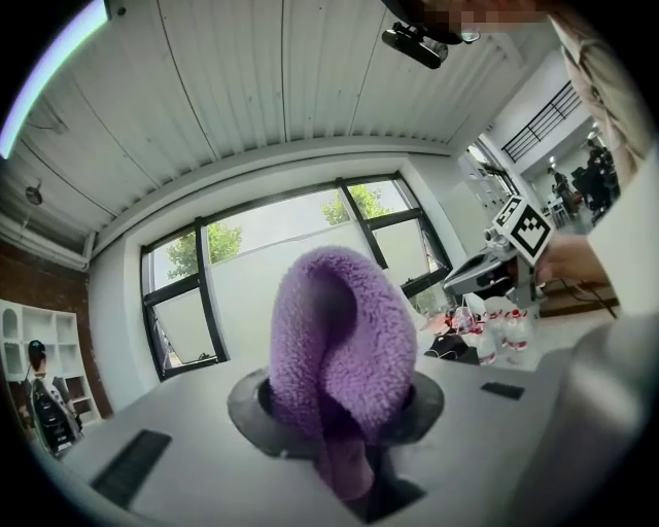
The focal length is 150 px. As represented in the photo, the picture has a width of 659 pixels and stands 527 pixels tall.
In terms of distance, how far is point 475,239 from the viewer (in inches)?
50.73

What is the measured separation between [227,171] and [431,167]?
2.58m

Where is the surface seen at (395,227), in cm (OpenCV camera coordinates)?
(80.3, -45.0, 184.4)

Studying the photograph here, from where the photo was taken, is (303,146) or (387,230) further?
(387,230)

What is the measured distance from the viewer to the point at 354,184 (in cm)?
188.3

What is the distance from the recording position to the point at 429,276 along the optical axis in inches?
64.14

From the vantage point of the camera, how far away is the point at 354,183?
1.87m

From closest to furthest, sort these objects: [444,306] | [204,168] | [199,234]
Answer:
[204,168] < [199,234] < [444,306]

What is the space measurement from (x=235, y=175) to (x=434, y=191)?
2.27 meters

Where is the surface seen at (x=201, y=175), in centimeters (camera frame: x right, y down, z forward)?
(-127.7, -86.5, 112.8)

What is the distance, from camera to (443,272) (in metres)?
1.67

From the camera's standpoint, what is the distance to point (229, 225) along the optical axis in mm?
1541

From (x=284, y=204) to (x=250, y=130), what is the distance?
856 mm

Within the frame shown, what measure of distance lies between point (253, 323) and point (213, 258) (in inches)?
32.44

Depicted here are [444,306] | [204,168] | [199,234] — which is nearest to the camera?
[204,168]

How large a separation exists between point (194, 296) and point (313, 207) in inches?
65.50

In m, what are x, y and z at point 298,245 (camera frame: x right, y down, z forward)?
(-0.353, -0.190, 1.586)

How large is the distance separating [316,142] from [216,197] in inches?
46.97

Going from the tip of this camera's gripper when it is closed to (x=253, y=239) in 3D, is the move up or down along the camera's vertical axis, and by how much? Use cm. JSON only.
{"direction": "up", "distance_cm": 31.5}

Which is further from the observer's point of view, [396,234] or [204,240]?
[396,234]

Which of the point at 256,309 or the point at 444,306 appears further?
the point at 444,306

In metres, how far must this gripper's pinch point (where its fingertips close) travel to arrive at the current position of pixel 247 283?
1.55

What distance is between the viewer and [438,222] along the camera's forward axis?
168.8cm

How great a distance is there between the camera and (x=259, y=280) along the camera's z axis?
1.44 meters

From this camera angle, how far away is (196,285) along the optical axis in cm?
127.7

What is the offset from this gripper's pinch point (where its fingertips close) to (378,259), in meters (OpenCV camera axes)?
(0.475, -0.093, 1.467)

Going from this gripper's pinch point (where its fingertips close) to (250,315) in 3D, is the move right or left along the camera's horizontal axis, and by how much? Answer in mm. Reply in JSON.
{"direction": "left", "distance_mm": 781}
